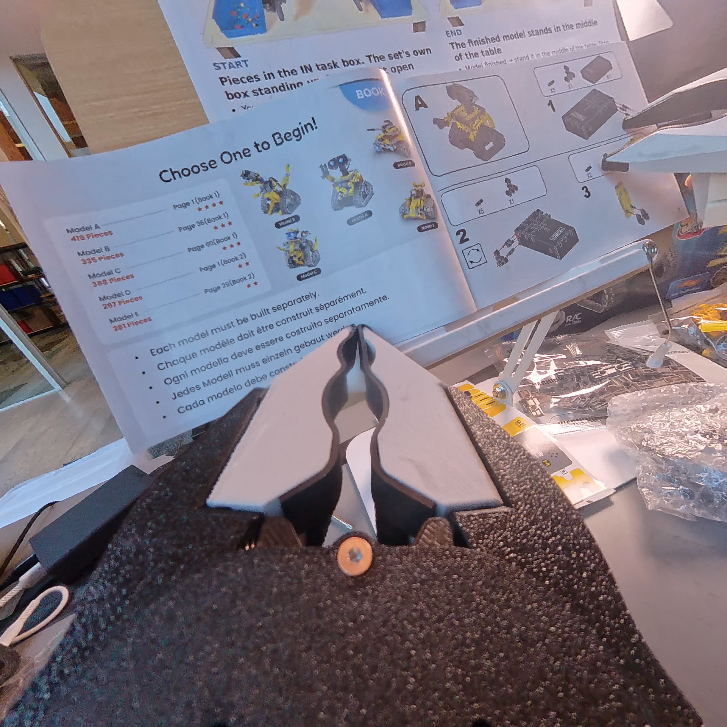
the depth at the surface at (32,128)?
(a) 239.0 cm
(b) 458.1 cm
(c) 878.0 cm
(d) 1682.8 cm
(a)
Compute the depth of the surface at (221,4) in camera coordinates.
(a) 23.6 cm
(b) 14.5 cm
(b)
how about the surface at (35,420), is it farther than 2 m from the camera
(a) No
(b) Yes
(b)
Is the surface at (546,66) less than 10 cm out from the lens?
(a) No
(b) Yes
(a)
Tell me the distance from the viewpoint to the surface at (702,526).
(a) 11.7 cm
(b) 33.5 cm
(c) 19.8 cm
(c)
